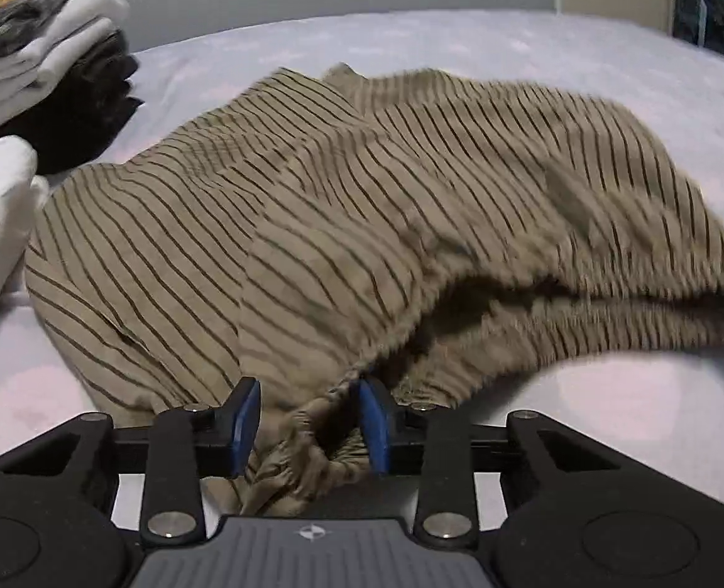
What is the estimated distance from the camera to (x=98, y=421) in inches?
3.29

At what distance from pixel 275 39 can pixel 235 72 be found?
0.27m

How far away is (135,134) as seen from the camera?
47.2 centimetres

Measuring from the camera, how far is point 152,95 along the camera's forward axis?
1.952 feet

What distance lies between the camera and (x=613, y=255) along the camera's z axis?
0.22 meters

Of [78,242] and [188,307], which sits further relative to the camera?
[78,242]

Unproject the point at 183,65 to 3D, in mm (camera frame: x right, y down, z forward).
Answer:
(-321, -423, 731)

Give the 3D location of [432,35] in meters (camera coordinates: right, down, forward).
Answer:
(0.146, -0.489, 0.778)

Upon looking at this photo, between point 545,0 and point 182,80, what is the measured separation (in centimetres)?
184.2

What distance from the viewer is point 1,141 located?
29.8 cm

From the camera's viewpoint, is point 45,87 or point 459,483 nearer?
point 459,483

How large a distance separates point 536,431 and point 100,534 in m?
0.08

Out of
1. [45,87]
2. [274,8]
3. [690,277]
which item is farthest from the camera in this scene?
[274,8]

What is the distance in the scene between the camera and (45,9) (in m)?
0.33

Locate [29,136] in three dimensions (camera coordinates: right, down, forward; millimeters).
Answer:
(-350, -167, 377)

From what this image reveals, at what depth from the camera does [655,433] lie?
0.579 feet

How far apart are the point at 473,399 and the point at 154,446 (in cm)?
14.4

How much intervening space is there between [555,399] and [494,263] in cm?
7.1

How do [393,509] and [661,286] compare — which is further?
[661,286]

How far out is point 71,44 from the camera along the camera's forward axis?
0.38 meters

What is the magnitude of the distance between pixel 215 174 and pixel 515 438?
29.8 centimetres

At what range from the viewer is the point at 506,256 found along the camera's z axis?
22.3 cm

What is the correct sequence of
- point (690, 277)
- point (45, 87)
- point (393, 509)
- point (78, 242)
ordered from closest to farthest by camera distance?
point (393, 509) < point (690, 277) < point (78, 242) < point (45, 87)
